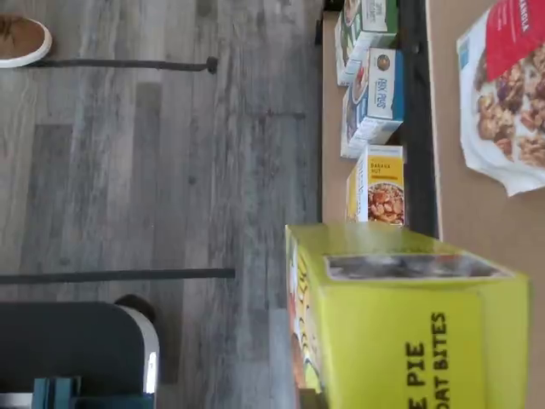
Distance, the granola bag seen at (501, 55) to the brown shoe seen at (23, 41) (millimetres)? Around 1108 mm
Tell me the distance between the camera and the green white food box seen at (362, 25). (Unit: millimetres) Around 867 mm
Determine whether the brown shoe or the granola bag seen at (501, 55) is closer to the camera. The granola bag
